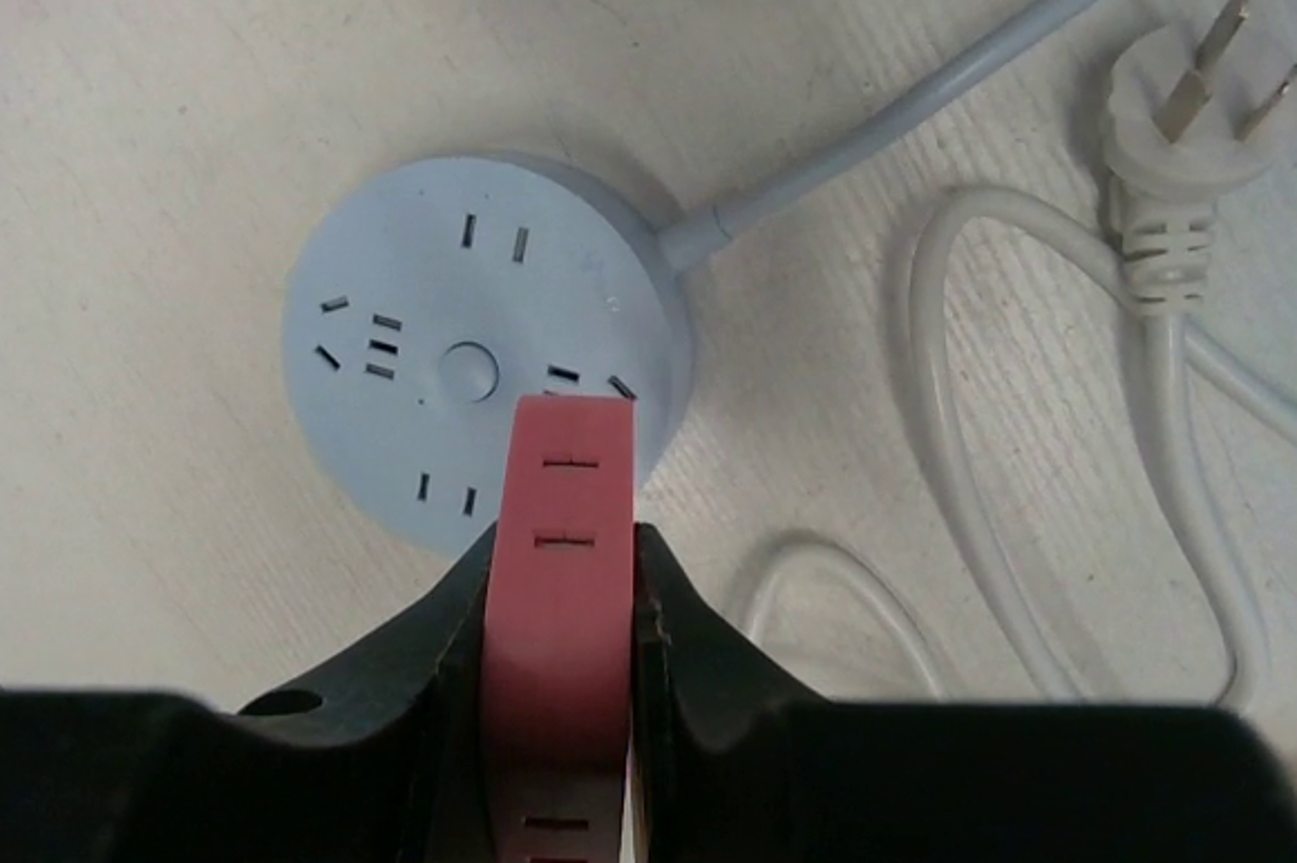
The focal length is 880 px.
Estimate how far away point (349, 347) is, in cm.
21.7
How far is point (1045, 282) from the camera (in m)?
0.204
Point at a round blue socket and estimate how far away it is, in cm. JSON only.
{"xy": [466, 285], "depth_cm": 20.5}
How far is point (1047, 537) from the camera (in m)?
0.223
